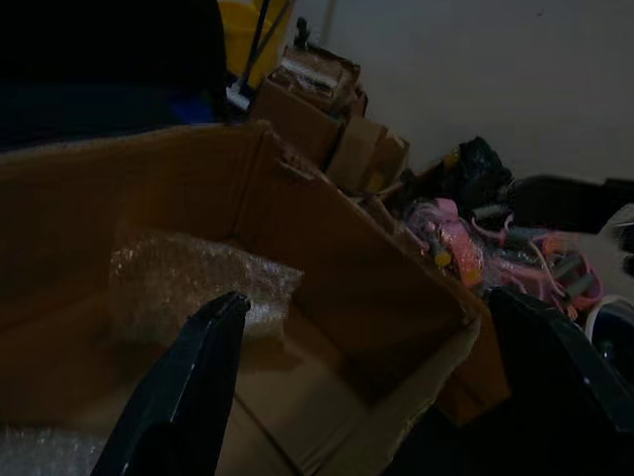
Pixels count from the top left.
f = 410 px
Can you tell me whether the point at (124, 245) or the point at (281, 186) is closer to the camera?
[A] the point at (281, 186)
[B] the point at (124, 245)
[B]
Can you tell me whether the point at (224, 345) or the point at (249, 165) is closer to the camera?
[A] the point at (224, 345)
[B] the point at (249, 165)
[A]
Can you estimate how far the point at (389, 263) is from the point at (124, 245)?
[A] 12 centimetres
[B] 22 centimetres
[B]
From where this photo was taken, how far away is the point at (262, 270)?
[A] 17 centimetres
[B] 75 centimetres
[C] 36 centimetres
[C]
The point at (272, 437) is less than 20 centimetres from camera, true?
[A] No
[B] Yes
[A]
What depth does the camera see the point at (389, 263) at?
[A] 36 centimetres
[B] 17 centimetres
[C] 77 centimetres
[A]
